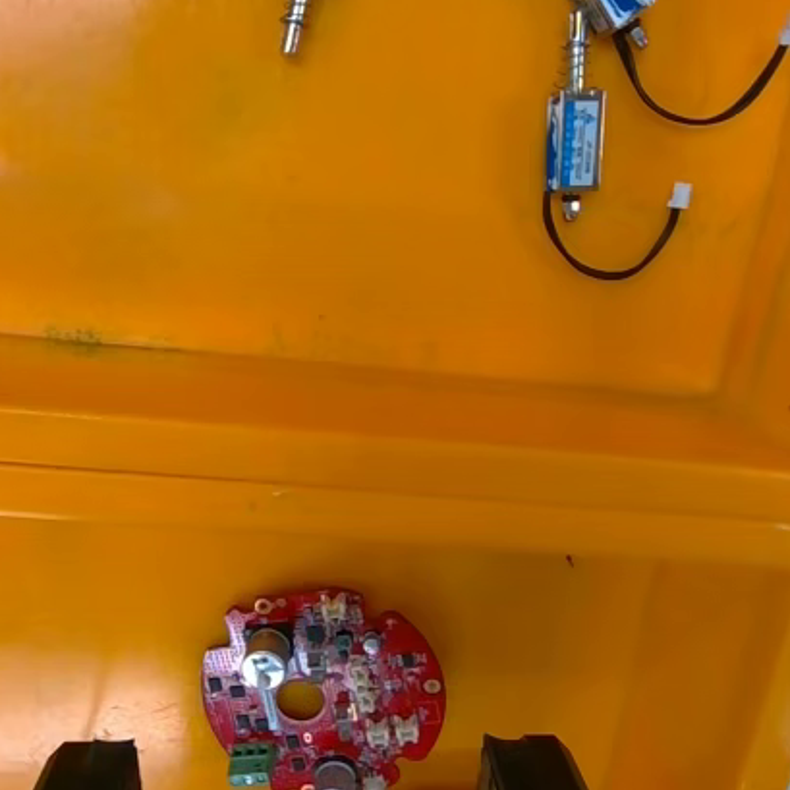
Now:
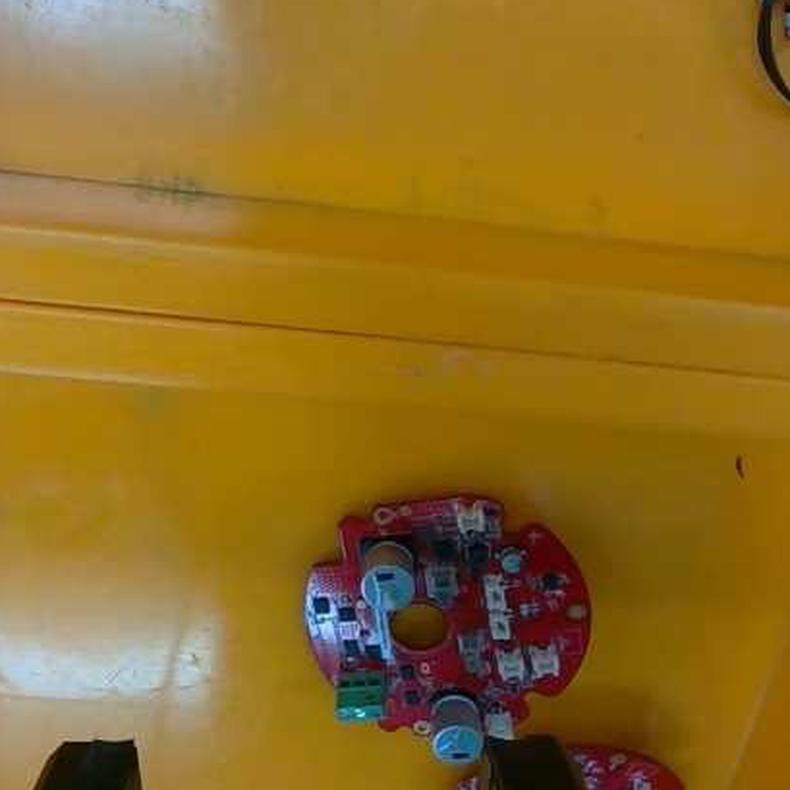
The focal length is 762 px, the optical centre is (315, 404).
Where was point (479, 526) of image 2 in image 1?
[341, 615]
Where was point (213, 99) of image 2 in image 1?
[109, 270]
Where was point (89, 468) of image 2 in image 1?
[11, 569]
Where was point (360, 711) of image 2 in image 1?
[249, 778]
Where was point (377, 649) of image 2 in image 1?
[265, 722]
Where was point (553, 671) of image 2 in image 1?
[413, 738]
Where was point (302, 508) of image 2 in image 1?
[195, 600]
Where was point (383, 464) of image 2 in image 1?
[262, 562]
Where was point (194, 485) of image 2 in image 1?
[101, 582]
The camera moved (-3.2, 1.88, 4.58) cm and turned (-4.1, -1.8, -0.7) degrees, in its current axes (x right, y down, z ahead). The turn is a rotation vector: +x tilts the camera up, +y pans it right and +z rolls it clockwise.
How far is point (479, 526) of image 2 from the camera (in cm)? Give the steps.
Same point in image 1: (341, 615)
Lens distortion: small
Without the rotation = (341, 615) rotated by (4.1, 1.8, 0.7) degrees = (362, 558)
Disparity in x = 362 − 479 = -117 px
Pixels from centre = 362 − 315 = 47 px
Depth = (focal length × move right − pixels from centre × move ahead) ÷ disparity = (762 × (-3.2) − 47 × 4.58) ÷ (-117) = (-2438.4 − 215.26) ÷ (-117) = -2653.66 ÷ (-117) = 22.7 cm
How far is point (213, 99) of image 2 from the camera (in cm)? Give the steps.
Same point in image 1: (109, 270)
Lens distortion: small
Without the rotation = (109, 270) rotated by (4.1, 1.8, 0.7) degrees = (134, 212)
Disparity in y = 212 − 99 = 113 px
Pixels from centre = 212 − 404 = -192 px
Depth = (focal length × move down − pixels from centre × move ahead) ÷ disparity = (762 × 1.88 − (-192) × 4.58) ÷ 113 = (1432.56 − (-879.36)) ÷ 113 = 2311.92 ÷ 113 = 20.5 cm
